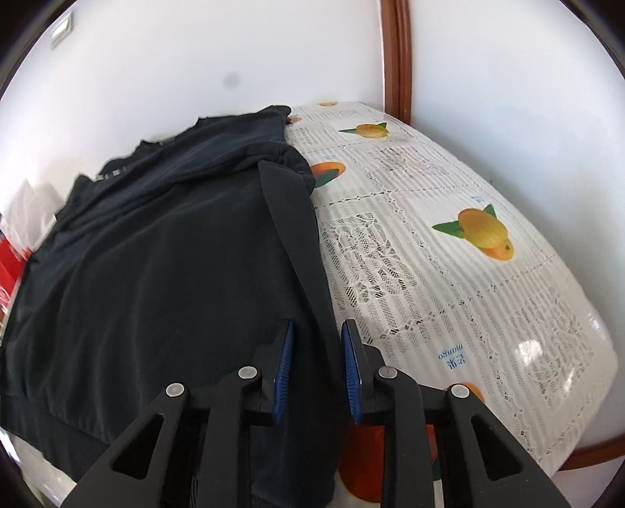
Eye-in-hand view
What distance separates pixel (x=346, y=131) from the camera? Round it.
Roughly 34 cm
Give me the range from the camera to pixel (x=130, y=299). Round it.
Roughly 15 cm
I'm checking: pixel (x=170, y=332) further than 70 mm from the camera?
Yes
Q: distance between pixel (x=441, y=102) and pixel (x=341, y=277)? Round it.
Roughly 50 cm
